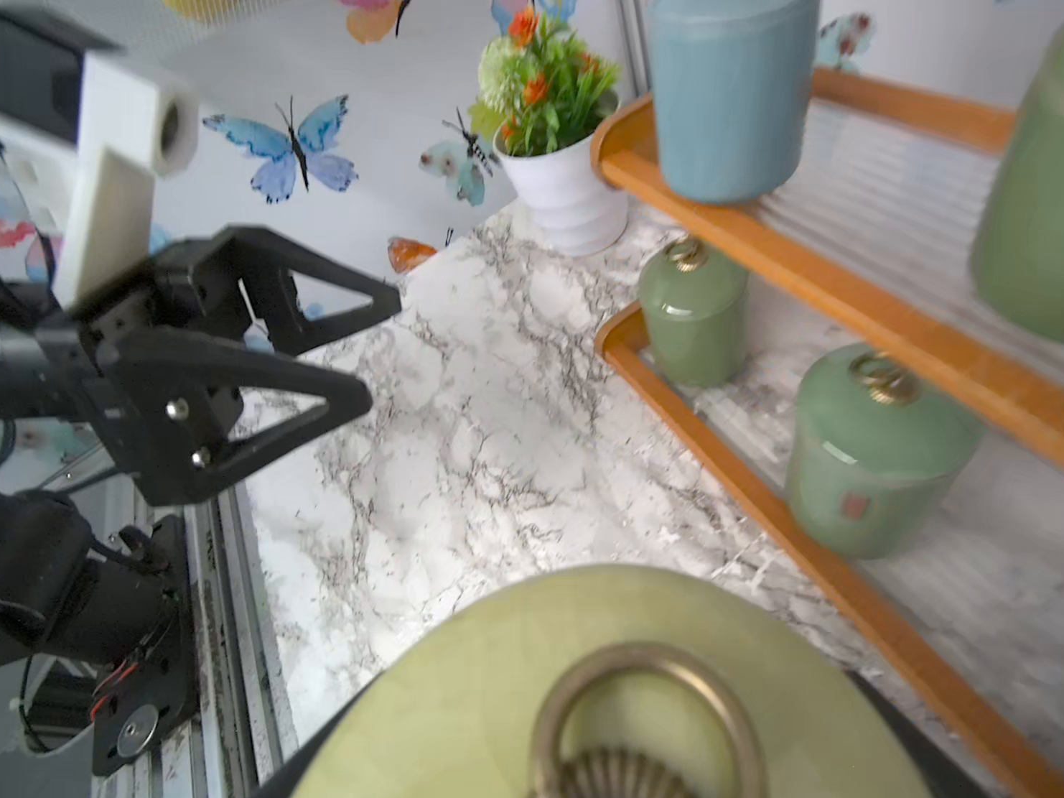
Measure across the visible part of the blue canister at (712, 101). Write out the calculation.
Physical size ≈ 6.8 cm
Endpoints: (654, 101), (808, 101)
Size in pixels = 808 - 654 = 154 px
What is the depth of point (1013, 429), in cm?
16.0
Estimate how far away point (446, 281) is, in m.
0.567
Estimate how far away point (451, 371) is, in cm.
47.8
